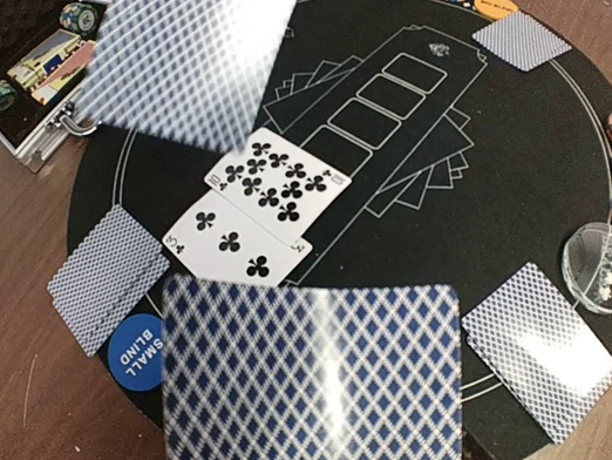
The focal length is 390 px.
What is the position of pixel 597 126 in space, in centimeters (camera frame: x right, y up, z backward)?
(23.4, 8.5, -25.1)

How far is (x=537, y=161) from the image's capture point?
0.800 ft

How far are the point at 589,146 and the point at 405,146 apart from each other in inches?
5.86

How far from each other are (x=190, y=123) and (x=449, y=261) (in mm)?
165

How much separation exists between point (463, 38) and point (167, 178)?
0.285 meters

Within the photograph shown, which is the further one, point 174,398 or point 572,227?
point 572,227

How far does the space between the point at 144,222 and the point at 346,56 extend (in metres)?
0.213

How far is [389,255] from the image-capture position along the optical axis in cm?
23.0

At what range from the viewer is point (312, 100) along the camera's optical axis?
0.297m

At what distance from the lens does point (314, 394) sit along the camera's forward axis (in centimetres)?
6.6

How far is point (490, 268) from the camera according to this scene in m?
0.216

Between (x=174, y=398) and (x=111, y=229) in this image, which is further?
(x=111, y=229)

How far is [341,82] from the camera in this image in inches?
11.89

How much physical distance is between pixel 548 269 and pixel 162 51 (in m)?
0.232

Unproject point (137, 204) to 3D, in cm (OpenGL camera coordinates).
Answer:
(-12.5, 1.9, -27.5)

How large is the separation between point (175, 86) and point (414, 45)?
264 millimetres

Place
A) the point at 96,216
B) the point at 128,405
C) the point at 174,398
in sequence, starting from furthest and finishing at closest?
the point at 96,216
the point at 128,405
the point at 174,398

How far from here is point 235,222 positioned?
0.254 m

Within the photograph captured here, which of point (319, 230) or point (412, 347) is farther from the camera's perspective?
point (319, 230)

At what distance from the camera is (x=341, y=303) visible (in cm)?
7.3

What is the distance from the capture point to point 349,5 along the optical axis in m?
0.357

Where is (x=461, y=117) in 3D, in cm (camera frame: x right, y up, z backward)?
(11.5, 8.4, -27.0)

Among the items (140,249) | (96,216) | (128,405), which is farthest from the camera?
(96,216)
